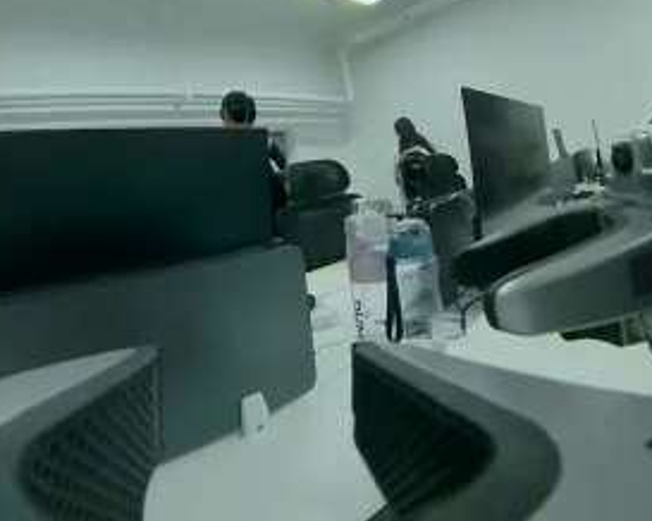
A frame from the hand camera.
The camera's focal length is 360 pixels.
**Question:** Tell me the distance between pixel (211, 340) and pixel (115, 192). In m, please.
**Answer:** 0.26

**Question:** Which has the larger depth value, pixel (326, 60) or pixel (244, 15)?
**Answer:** pixel (326, 60)

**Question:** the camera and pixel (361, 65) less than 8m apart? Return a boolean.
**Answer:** true

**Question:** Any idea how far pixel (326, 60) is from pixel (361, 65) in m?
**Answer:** 0.49

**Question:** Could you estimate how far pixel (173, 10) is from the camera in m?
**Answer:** 2.84

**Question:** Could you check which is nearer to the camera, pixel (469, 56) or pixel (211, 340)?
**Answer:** pixel (211, 340)

